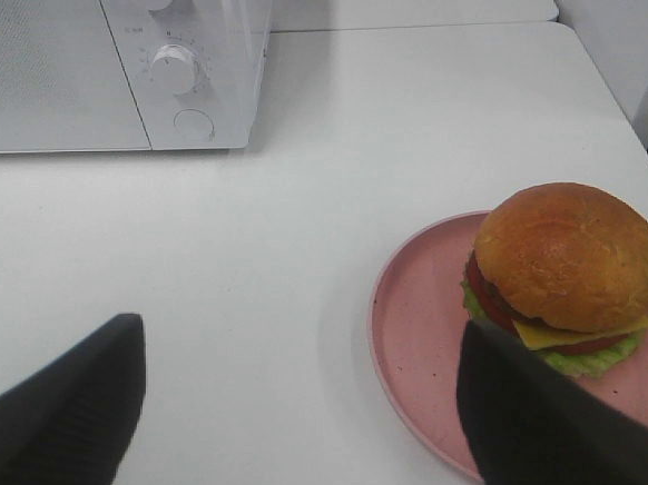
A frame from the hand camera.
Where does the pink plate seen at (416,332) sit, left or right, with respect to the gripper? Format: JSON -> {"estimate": "right"}
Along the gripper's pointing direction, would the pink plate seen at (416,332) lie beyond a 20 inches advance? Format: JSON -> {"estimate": false}
